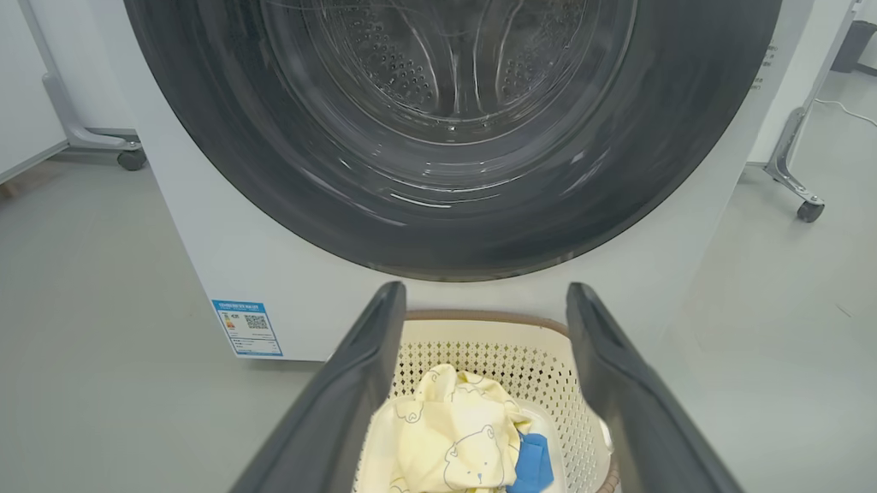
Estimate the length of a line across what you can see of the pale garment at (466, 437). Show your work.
Real span ≈ 14.1 cm
Edges: (394, 432), (520, 441)
Apparent span = sqrt((520 - 394)^2 + (441 - 432)^2) = 126 px
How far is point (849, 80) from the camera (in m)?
2.456
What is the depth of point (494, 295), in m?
0.506
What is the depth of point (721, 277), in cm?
83.4
